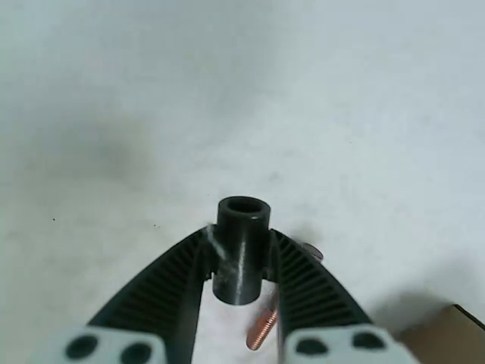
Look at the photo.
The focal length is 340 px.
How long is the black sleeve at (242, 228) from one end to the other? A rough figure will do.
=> 4 centimeters
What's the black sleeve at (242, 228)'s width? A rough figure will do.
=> 2 centimeters
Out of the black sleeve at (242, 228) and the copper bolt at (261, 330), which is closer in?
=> The black sleeve
